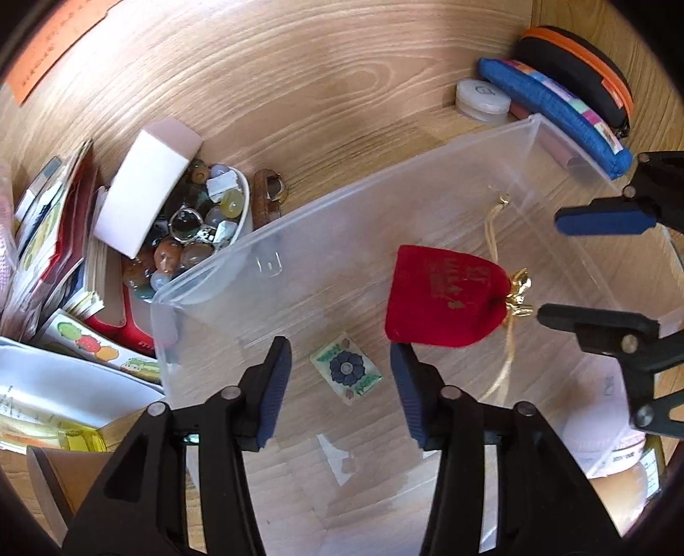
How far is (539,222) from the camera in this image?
0.16 metres

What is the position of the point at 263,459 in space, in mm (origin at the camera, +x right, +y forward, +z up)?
(-49, 131, -115)

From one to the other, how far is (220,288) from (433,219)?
13.3 centimetres

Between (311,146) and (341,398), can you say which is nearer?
(341,398)

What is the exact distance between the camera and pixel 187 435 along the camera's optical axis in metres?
0.06

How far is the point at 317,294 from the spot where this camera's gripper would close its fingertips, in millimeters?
47

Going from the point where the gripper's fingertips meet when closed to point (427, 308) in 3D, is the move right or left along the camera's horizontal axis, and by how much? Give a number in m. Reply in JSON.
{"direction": "right", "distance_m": 0.036}

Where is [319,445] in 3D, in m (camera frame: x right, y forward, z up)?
(-0.013, 0.131, -0.099)

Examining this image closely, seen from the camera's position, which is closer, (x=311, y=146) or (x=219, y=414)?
(x=219, y=414)

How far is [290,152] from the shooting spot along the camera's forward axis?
0.21m

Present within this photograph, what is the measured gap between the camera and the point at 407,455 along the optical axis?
120 millimetres

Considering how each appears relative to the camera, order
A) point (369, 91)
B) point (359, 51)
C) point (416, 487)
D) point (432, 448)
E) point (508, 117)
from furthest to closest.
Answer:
1. point (508, 117)
2. point (369, 91)
3. point (359, 51)
4. point (416, 487)
5. point (432, 448)

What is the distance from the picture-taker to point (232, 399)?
0.235ft

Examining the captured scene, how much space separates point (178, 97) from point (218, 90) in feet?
0.10

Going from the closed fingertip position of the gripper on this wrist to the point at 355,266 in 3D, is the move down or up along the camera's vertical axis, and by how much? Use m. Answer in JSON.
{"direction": "up", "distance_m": 0.041}

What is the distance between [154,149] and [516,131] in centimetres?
20.1

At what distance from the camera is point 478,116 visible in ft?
0.71

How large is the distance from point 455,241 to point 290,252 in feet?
0.37

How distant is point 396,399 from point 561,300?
0.442 ft

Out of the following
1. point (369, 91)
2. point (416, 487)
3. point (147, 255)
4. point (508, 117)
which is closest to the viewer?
point (416, 487)

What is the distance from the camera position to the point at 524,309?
0.387 ft

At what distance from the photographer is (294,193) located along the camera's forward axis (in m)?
0.21

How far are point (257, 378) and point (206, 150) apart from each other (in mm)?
176

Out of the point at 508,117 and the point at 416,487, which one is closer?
the point at 416,487

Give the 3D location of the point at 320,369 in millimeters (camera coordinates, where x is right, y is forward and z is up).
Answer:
(-12, 136, -50)

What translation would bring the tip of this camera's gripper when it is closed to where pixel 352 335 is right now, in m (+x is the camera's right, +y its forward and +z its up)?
(0.007, 0.024, 0.000)

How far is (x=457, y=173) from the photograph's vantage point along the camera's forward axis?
126 millimetres
